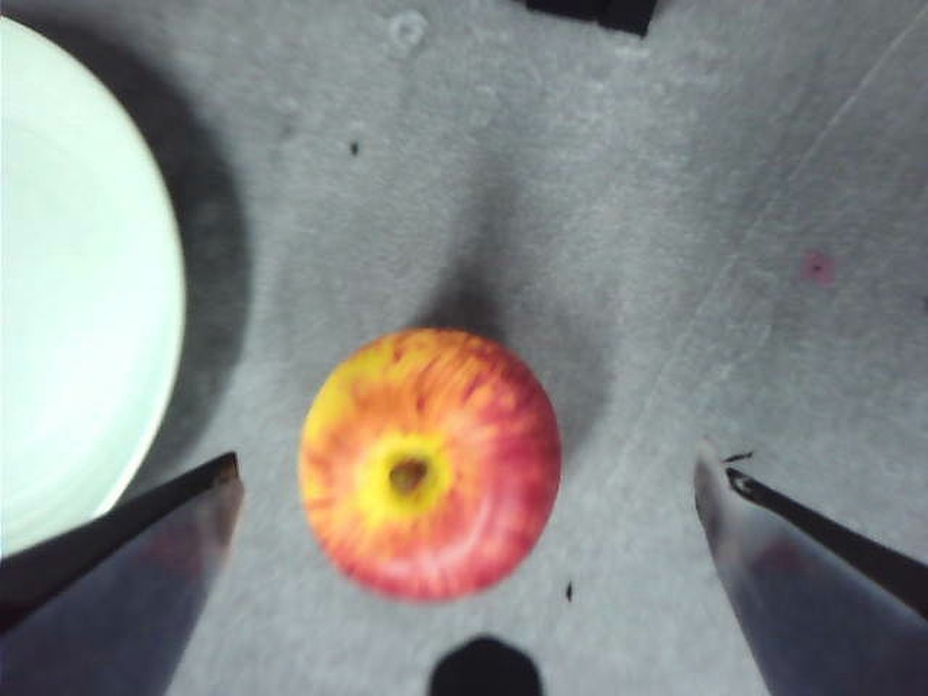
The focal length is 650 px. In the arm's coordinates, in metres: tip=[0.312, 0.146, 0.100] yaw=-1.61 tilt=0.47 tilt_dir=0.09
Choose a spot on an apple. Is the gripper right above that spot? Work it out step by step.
Apple: at (429, 461)
Where the gripper would land: (479, 463)
Gap right in the image: about -0.012 m
Gap up in the image: about 0.000 m
Image right, in the arm's axes = (cos(yaw), sin(yaw)) = (cos(-1.61), sin(-1.61)) = (-0.039, -0.999)
Image up, in the arm's axes = (-sin(yaw), cos(yaw)) = (0.999, -0.039)
Move = gap right * image right + gap up * image up = -0.012 * (-0.039, -0.999) + 0.000 * (0.999, -0.039) = (0.000, 0.012) m
Target = tip + move = (0.312, 0.146) + (0.000, 0.012) = (0.312, 0.158) m
Distance to move = sqrt(0.000^2 + 0.012^2) = 0.012 m
Lined up (within 0.02 m)? 0.012 < 0.02, so yes
